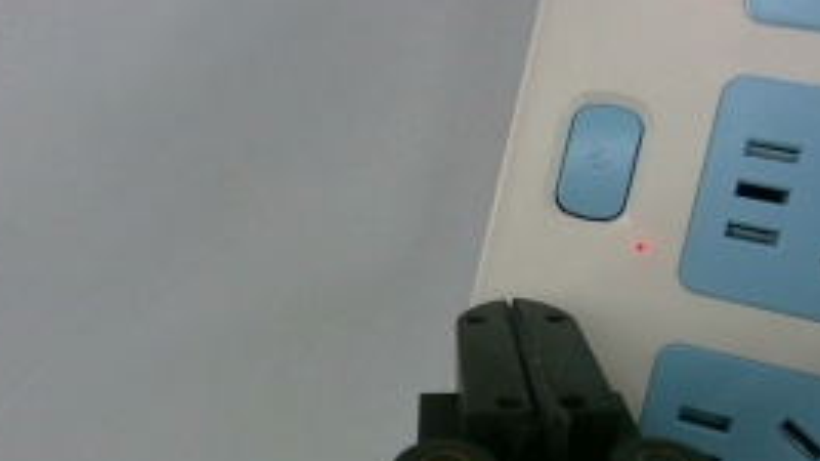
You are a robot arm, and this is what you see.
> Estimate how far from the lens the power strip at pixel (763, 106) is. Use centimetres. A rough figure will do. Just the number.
10
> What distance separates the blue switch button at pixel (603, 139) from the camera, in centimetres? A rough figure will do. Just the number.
11
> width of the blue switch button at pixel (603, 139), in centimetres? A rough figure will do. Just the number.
1
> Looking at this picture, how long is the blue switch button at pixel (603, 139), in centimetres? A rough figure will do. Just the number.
2
